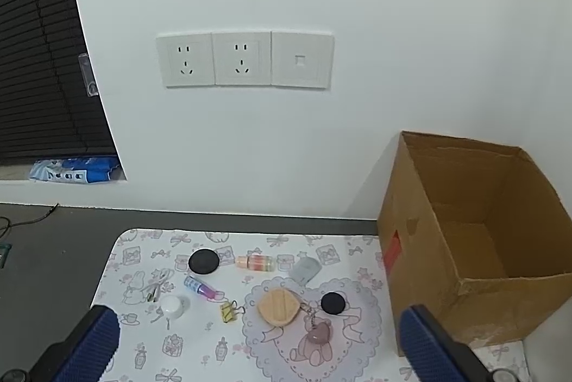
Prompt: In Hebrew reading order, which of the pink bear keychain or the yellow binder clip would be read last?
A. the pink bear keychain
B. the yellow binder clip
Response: B

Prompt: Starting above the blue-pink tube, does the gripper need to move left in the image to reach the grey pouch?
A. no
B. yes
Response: A

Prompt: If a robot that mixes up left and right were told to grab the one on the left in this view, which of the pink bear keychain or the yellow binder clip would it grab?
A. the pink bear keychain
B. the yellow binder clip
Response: A

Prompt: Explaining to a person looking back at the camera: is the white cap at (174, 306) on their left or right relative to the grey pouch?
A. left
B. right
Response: B

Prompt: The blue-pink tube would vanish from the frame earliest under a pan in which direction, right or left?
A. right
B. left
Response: A

